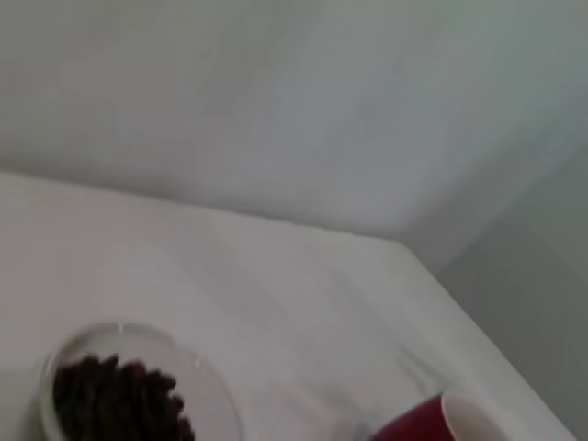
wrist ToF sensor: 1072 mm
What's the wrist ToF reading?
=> The wrist ToF sensor reads 1072 mm.
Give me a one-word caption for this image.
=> Tabletop
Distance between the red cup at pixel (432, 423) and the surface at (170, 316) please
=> 187 millimetres
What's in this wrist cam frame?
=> A blurry view of a white surface against a pale wall, with a pale round dish of small dark pieces at lower left and part of a dark red object with a pale end at the bottom right.
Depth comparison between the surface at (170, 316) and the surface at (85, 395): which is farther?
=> the surface at (170, 316)
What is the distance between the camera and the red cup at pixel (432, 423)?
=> 356 millimetres
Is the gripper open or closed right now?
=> Can't tell, no gripper visible
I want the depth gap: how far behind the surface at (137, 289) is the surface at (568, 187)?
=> 578 millimetres
